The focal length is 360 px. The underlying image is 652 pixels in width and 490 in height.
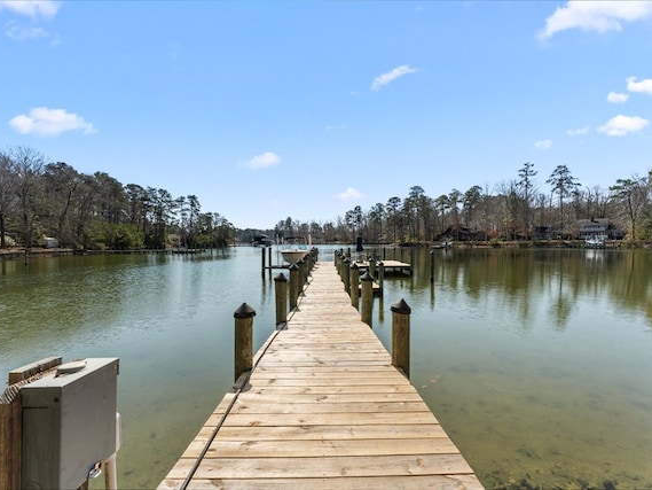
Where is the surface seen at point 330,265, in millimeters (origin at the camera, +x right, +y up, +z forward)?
(319, -1322, 22434)

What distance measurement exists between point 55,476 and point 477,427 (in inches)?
200

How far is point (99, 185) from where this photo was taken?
52870mm

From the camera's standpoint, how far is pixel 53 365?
4.65 feet

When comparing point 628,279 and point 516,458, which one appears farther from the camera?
point 628,279

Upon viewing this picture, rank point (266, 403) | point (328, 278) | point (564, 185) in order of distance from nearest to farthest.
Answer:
point (266, 403) → point (328, 278) → point (564, 185)

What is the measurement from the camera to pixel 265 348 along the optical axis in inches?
220

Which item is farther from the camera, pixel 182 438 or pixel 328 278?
pixel 328 278

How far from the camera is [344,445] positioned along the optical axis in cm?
289

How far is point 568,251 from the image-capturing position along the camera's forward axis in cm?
4565

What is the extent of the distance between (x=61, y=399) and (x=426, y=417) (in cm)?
303

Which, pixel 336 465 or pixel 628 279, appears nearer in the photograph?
pixel 336 465

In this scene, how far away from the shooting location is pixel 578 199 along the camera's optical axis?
70.3 meters

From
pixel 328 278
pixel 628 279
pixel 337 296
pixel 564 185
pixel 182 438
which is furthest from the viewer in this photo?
pixel 564 185

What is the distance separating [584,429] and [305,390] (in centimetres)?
394

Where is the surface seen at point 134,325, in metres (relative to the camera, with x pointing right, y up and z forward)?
(-5.62, -2.37, 10.57)

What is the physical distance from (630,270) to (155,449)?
96.9ft

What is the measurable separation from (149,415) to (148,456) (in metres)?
1.05

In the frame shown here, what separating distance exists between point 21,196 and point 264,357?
1822 inches

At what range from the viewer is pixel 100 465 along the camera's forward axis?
4.57 ft

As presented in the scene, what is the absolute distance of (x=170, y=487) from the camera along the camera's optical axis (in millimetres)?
2388

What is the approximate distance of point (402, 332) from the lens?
4645mm

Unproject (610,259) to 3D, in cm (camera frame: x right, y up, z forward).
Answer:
(2612, -140, 3213)
